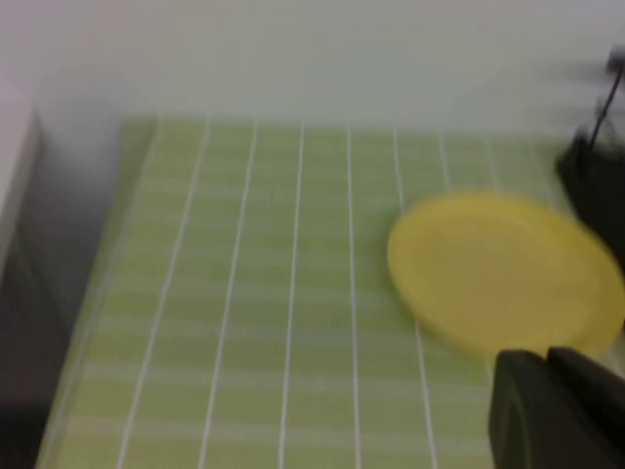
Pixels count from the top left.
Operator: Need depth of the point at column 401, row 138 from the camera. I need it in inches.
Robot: 22.4 inches
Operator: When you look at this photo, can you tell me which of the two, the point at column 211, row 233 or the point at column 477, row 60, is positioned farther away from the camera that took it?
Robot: the point at column 477, row 60
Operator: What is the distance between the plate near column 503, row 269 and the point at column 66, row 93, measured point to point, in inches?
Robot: 16.3 inches
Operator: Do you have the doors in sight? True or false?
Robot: false
